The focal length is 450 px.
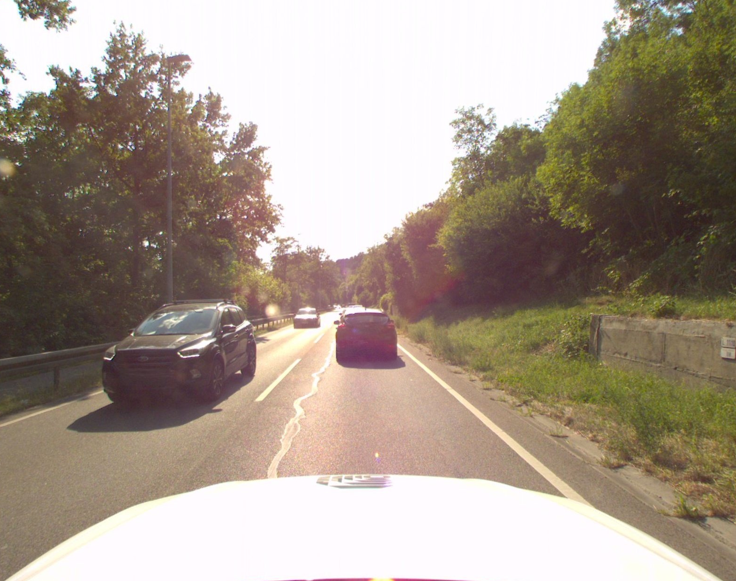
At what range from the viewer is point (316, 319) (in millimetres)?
34296

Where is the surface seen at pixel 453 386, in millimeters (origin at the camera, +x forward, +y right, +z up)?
(8437, 1550, -1763)

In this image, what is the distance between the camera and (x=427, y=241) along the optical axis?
97.6 ft

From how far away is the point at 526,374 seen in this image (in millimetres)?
8228

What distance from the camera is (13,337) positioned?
14.4 metres

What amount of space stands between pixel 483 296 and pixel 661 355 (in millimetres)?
15632

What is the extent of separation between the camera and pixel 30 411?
698 centimetres

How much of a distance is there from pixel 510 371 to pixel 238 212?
88.4 ft

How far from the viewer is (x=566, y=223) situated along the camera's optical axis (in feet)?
57.2

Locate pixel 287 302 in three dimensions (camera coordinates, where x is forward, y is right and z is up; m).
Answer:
(63.50, -11.50, -1.72)

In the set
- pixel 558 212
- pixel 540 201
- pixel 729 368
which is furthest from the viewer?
pixel 540 201

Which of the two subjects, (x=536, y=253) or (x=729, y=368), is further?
(x=536, y=253)

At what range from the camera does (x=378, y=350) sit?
41.0ft

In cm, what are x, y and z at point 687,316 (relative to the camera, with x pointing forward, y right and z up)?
(716, 484, -40)

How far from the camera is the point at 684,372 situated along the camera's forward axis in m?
6.72

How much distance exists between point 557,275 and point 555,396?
13.9 metres

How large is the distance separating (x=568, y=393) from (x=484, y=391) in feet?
5.88

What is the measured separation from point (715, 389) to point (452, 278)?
20.5m

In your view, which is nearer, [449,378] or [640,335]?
[640,335]

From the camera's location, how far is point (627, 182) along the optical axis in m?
12.6

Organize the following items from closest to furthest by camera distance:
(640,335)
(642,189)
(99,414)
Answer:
(99,414) → (640,335) → (642,189)

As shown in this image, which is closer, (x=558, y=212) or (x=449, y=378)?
(x=449, y=378)

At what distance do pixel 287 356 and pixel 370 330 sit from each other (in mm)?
3258
